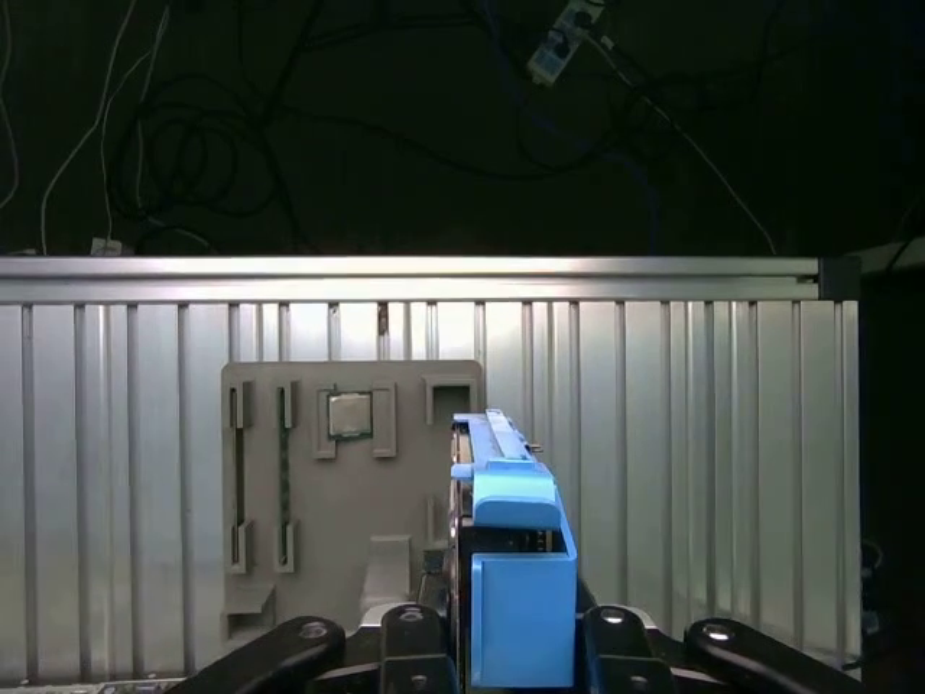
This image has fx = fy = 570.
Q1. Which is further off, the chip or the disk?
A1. The chip.

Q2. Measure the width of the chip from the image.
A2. ~3.4 cm.

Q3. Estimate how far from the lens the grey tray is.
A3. ~45.7 cm.

